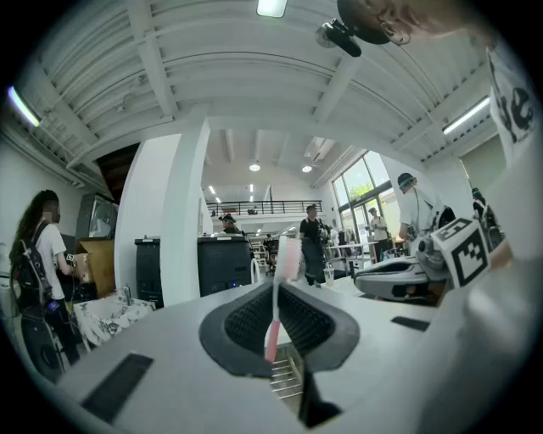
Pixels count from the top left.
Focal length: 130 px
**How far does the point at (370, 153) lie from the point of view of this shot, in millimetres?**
Roughly 4029 millimetres.

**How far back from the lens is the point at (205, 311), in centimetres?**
Estimated at 5.5 centimetres.

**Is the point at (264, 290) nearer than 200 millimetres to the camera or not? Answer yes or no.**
Yes

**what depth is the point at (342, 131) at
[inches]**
That's 58.2 inches.

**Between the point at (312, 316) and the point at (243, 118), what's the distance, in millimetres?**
About 1670 millimetres apart.

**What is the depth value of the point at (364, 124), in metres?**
1.542 metres.

